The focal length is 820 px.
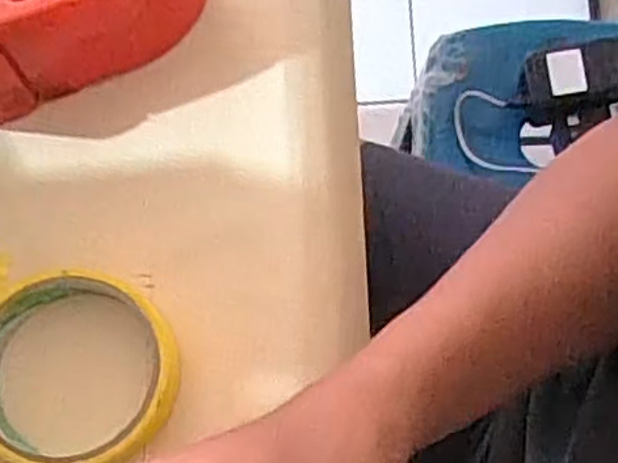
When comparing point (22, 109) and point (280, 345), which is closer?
point (280, 345)

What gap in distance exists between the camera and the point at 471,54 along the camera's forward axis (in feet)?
2.567

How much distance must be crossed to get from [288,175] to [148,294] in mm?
87

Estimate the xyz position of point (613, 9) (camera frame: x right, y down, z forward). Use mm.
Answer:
(450, -323, 1227)

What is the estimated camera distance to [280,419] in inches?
10.51

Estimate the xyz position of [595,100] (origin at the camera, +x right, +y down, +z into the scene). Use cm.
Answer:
(25.6, -11.6, 73.3)

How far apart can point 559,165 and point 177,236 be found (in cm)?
18.9

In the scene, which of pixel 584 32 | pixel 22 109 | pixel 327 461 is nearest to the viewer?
pixel 327 461

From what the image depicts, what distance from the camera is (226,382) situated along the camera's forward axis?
0.366 m

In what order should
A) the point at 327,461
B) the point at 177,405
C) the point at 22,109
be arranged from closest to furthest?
1. the point at 327,461
2. the point at 177,405
3. the point at 22,109

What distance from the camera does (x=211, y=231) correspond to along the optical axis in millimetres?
398

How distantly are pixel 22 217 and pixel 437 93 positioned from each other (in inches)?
18.59

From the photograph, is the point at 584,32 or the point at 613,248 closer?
the point at 613,248

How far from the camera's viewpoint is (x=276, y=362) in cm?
36.9

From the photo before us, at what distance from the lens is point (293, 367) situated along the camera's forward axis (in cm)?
36.8

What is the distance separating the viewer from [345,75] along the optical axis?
0.455 meters

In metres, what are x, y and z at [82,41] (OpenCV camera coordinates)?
(-0.101, -0.084, 0.397)

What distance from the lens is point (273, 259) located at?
1.279 ft

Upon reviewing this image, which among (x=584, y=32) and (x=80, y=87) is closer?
(x=80, y=87)

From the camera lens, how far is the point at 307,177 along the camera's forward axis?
0.406 meters

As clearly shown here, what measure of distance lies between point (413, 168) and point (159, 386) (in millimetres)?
324

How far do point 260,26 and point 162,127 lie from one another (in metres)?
0.071

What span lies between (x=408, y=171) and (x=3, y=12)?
323mm
